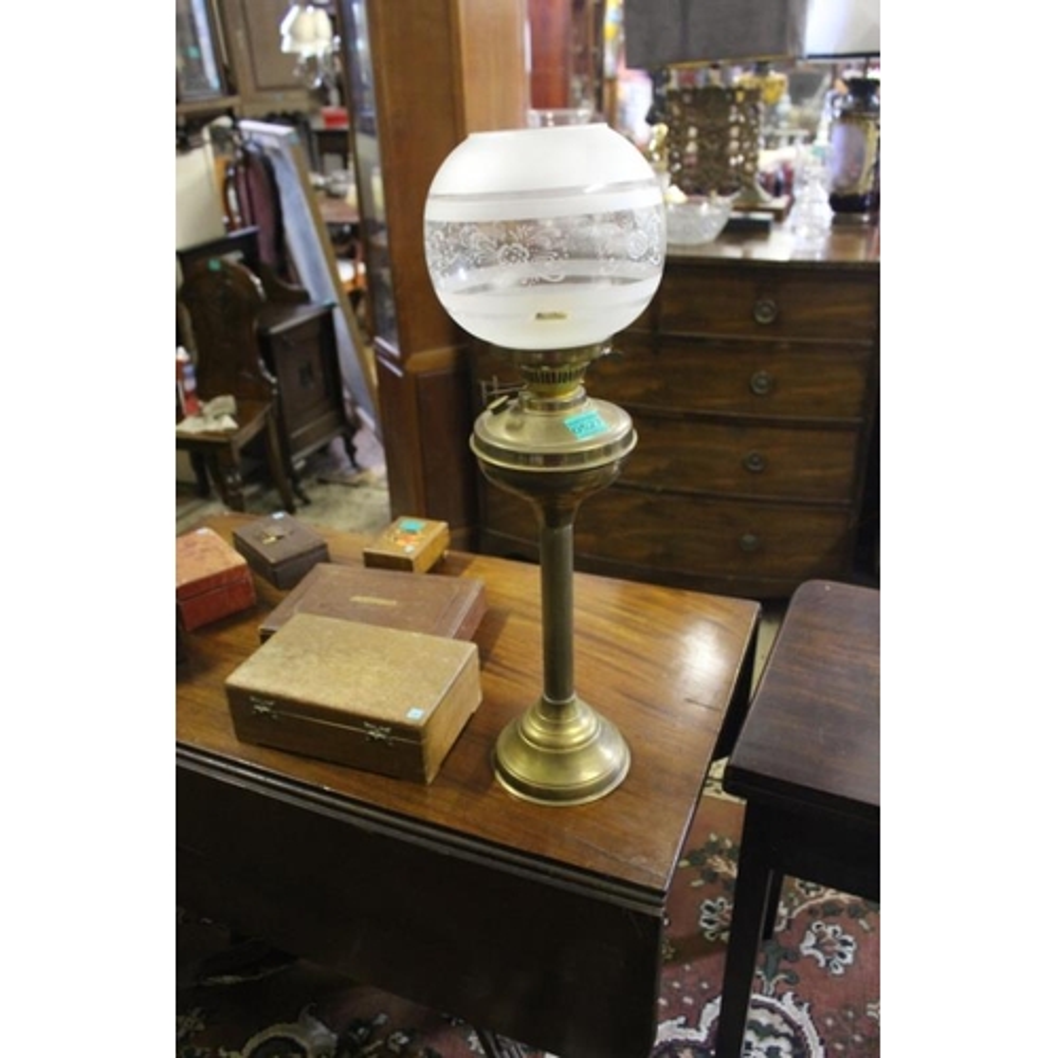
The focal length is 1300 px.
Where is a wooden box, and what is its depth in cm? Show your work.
Pixel: (356, 695)
Opposite edges: (225, 686), (479, 703)
Size in the image = sqrt((479 - 225)**2 + (703 - 686)**2) = 255 px
Actual size ~ 27.2 cm
Distance from the camera = focal length * actual size / size in the image = 1300 * 27.2 / 255 = 138.7 cm
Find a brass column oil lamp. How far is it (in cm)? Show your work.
Pixel: (553, 443)
Opposite edges: (540, 132), (566, 798)
Size in the image = sqrt((566 - 540)**2 + (798 - 132)**2) = 667 px
Actual size ~ 60.0 cm
Distance from the camera = focal length * actual size / size in the image = 1300 * 60.0 / 667 = 116.9 cm
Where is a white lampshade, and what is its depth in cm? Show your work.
Pixel: (544, 235)
Opposite edges: (426, 248), (663, 223)
Size in the image = sqrt((663 - 426)**2 + (248 - 223)**2) = 238 px
Actual size ~ 21.0 cm
Distance from the camera = focal length * actual size / size in the image = 1300 * 21.0 / 238 = 114.7 cm
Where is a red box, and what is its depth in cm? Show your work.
Pixel: (210, 578)
Opposite edges: (202, 530), (216, 618)
Size in the image = sqrt((216 - 202)**2 + (618 - 530)**2) = 89 px
Actual size ~ 11.4 cm
Distance from the camera = focal length * actual size / size in the image = 1300 * 11.4 / 89 = 166.5 cm
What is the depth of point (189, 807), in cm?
146.4
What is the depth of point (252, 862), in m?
1.46
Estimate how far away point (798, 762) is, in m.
1.39
